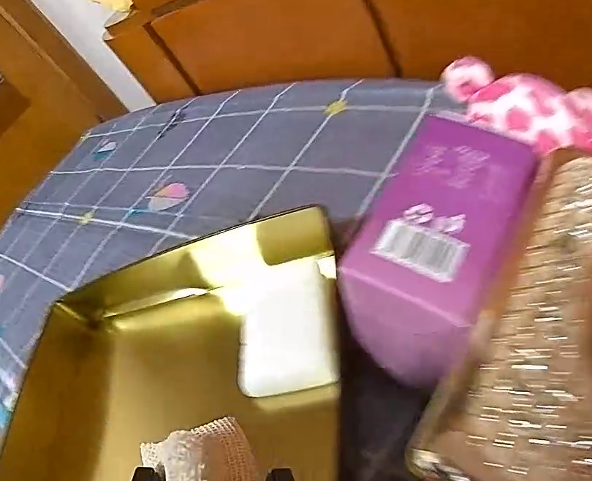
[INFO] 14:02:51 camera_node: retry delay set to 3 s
Measure the spot at (x=587, y=406) to the surface at (x=539, y=82), straight line. -> 19.6 cm
Find the depth of the spot at (x=587, y=406). -> 10.7 cm
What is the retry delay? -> 3 s
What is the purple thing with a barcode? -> A box
Camera-to-surface at (x=519, y=241) range? -> 16.2 cm
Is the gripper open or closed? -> It is at least partly open, with its dark tips apart.
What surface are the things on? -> A bed with a grey-blue checked cover
